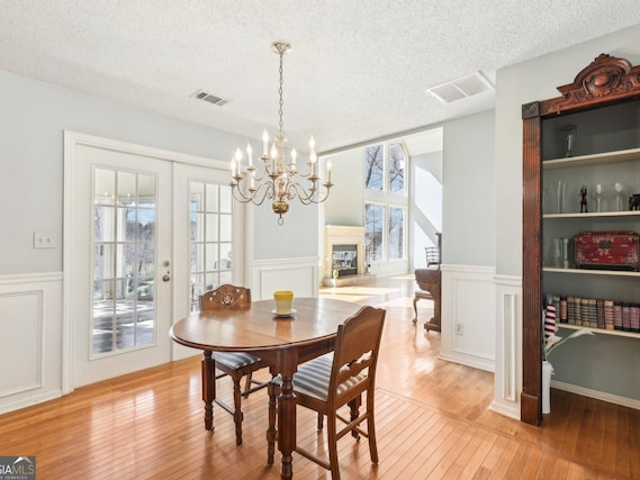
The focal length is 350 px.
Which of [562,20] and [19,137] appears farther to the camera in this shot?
[19,137]

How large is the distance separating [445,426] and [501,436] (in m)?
0.32

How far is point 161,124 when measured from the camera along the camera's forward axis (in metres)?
3.41

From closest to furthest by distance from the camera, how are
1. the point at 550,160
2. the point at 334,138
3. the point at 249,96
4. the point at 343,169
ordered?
the point at 550,160
the point at 249,96
the point at 334,138
the point at 343,169

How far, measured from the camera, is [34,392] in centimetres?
265

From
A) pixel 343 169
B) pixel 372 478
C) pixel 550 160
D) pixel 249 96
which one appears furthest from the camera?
pixel 343 169

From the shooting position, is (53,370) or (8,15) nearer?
(8,15)

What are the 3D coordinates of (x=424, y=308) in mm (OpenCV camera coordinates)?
(1773, 1161, 5847)

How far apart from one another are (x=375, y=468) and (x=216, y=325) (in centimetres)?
118

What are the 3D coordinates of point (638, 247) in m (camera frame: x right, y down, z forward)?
(2.07, 0.05, 2.23)

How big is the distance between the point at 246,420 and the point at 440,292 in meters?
2.79

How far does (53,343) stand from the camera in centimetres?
276

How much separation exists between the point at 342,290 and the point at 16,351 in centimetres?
608

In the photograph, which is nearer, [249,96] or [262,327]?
[262,327]

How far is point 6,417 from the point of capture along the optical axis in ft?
7.99

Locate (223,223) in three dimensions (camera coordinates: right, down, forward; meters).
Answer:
(-1.09, -0.19, 3.94)

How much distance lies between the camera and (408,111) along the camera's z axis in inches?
130

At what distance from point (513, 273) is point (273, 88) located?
7.61 feet

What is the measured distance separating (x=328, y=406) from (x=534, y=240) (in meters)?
1.70

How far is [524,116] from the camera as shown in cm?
233

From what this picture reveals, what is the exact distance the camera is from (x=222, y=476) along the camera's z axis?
181 centimetres

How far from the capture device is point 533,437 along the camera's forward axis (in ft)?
6.99

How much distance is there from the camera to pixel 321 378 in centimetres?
189
